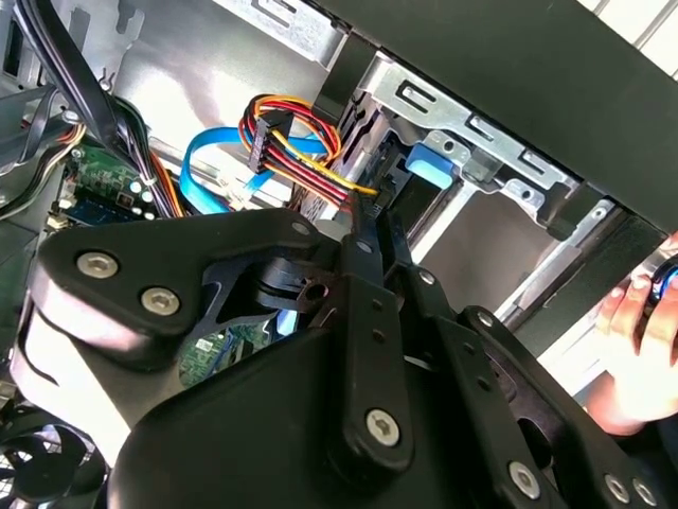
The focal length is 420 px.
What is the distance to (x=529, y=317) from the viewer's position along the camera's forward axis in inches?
6.45

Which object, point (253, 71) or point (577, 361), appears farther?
point (577, 361)

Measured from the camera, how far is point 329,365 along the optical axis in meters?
0.082

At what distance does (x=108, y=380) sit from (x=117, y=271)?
0.018 meters

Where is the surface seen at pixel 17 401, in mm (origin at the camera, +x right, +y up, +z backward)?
(-269, -126, -348)

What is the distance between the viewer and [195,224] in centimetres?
9.4

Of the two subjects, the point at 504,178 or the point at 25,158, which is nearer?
the point at 504,178

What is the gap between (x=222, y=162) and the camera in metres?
0.297

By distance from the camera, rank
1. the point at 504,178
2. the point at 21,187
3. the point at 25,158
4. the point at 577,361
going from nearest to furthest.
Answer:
the point at 504,178 → the point at 25,158 → the point at 21,187 → the point at 577,361

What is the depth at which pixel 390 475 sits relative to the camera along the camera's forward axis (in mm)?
61

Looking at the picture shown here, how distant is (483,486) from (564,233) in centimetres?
11.0

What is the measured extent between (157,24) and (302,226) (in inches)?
8.83

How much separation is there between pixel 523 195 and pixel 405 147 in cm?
4.7

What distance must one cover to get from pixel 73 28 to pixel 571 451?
0.877 feet

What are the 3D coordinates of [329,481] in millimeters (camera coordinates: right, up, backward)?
(-1, -34, -62)

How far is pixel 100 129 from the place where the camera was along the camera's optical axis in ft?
0.606

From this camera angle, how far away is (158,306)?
0.234 feet

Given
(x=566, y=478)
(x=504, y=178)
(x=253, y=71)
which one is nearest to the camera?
(x=566, y=478)

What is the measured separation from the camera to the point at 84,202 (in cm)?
29.2

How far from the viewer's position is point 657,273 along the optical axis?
1.126ft

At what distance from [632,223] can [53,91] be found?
0.254 meters

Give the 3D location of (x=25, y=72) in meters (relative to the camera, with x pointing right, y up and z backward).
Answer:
(-0.194, 0.111, -0.259)
